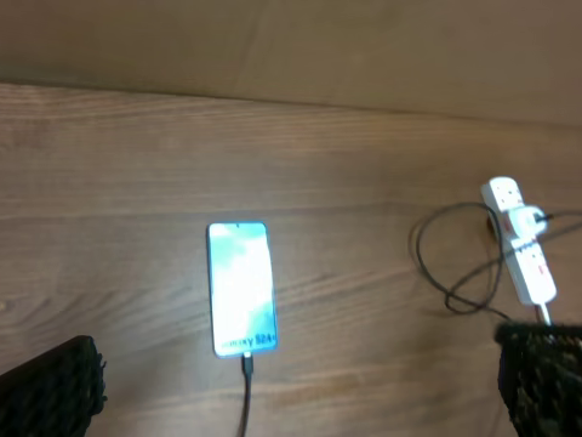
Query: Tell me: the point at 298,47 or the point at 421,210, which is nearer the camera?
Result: point at 298,47
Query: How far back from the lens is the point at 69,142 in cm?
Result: 46.9
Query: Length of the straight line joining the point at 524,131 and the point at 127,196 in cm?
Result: 71.1
